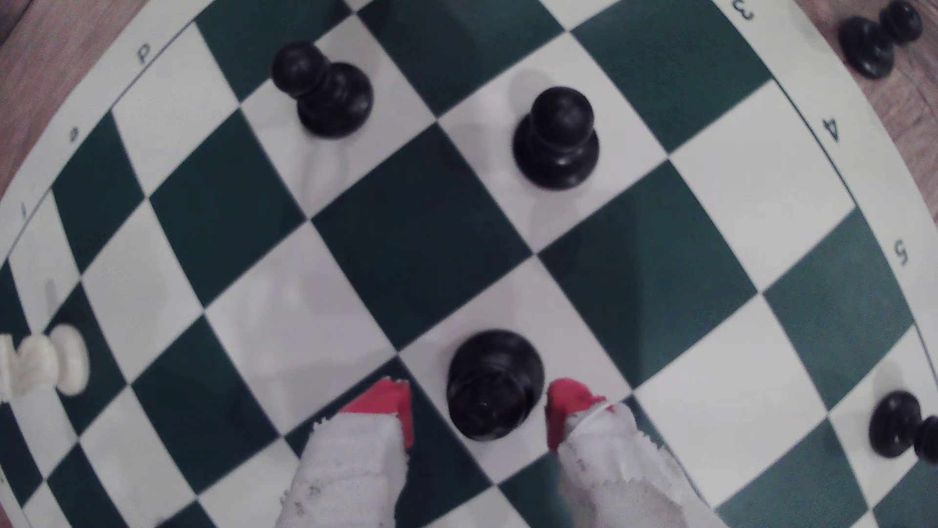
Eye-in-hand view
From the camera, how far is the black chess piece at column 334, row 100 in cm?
12.3 centimetres
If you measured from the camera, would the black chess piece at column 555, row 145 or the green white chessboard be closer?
the black chess piece
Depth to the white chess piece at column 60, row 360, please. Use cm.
12.9 centimetres
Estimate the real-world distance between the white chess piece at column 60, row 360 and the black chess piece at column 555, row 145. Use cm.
14.8 centimetres
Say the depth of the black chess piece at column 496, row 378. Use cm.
10.5 centimetres
